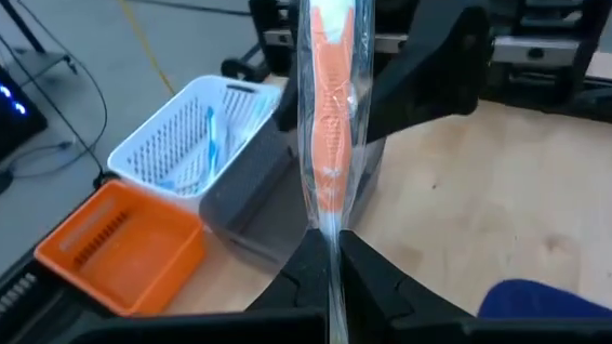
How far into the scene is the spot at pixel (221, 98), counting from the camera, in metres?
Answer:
approximately 0.504 metres
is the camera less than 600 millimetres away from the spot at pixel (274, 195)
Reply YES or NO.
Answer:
YES
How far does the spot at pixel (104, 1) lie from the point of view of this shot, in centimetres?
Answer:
approximately 336.9 centimetres
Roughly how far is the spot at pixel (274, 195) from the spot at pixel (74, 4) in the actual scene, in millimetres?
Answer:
approximately 4035 millimetres
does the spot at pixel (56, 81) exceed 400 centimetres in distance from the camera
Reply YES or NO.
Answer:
NO
